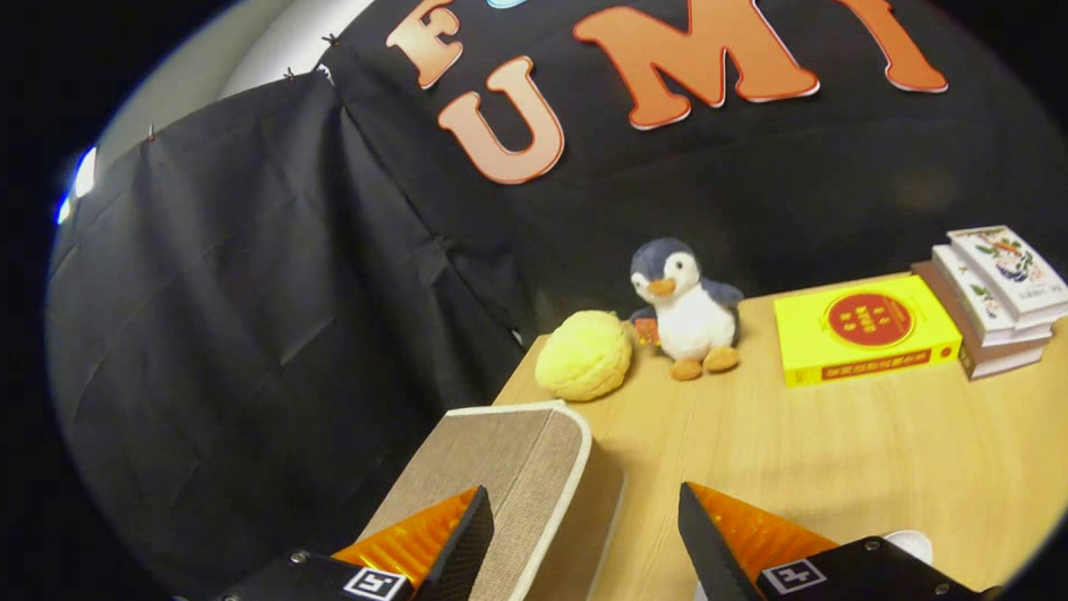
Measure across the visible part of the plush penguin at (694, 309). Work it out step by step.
Physical size ≈ 15.2 cm
Edge pixels: (640, 309), (736, 309)
Apparent size = 736 - 640 = 96 px
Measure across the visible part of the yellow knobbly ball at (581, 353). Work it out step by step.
Physical size ≈ 13.8 cm
Edge pixels: (547, 340), (626, 371)
Apparent size = √((626 - 547)² + (371 - 340)²) = 85 px
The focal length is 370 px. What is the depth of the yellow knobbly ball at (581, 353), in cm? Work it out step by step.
Depth = focal length × physical size / apparent size = 370 × 13.8 / 85 = 60.1 cm
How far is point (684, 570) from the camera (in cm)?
30.0
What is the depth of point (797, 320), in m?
0.495
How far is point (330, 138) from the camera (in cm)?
75.0
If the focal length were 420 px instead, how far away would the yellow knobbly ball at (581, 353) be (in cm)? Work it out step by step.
Depth = focal length × physical size / apparent size = 420 × 13.8 / 85 = 68.2 cm
